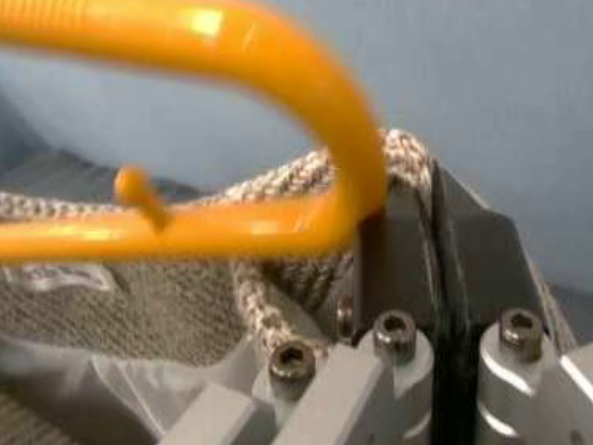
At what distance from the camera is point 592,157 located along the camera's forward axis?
18.77 inches

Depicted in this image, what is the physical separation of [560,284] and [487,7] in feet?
0.937

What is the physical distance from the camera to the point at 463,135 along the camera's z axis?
0.560 m

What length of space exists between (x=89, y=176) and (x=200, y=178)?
10.24 inches

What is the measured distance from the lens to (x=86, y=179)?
1.053 metres

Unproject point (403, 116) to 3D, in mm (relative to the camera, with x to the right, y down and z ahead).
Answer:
(127, -94, 595)

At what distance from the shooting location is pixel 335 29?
58.8cm

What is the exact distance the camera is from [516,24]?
45.8cm

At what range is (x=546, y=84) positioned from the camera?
467mm

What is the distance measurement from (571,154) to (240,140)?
0.486 m

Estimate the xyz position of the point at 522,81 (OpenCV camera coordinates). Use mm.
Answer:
(223, -105, 481)

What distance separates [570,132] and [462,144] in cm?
12.3

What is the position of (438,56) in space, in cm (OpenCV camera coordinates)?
(15.0, -13.2, 52.6)

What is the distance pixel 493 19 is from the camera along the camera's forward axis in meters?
0.469

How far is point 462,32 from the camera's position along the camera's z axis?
495 mm

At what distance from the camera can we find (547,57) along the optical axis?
0.452 metres
